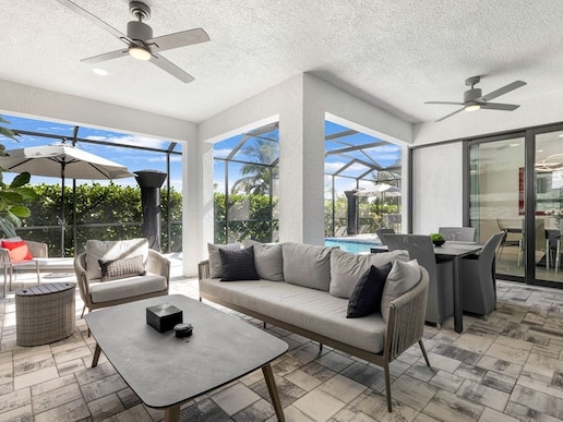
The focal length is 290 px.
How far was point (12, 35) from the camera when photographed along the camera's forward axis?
2955mm

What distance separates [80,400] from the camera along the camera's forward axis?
1.93 m

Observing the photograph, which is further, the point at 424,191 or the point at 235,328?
the point at 424,191

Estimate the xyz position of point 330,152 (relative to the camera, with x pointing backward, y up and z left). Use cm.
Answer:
(-796, 160, -131)

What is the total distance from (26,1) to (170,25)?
3.82 ft

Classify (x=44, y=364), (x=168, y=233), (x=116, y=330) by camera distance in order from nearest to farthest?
(x=116, y=330), (x=44, y=364), (x=168, y=233)

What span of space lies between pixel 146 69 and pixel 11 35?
1284 mm

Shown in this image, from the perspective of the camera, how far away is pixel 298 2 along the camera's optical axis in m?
2.57

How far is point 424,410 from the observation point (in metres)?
1.85

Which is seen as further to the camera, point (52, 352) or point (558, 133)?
point (558, 133)

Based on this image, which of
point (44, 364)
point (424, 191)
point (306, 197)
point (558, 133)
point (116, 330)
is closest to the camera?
point (116, 330)

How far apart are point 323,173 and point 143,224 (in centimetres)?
442

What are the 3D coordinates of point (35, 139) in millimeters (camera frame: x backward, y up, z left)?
(-5635, 1404, 4795)

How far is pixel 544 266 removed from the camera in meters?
4.84

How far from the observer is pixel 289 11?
8.77 feet

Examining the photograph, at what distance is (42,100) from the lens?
4.17m

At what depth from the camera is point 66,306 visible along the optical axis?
9.53ft

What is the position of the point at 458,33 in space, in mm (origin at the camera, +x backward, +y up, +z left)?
(-3055, 1831, -1823)

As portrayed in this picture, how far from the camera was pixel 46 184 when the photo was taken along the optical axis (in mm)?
5997

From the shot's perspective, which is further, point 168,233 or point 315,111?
point 168,233

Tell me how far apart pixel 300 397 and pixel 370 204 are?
948 cm

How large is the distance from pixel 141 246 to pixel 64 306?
112cm

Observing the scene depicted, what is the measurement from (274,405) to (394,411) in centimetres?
76
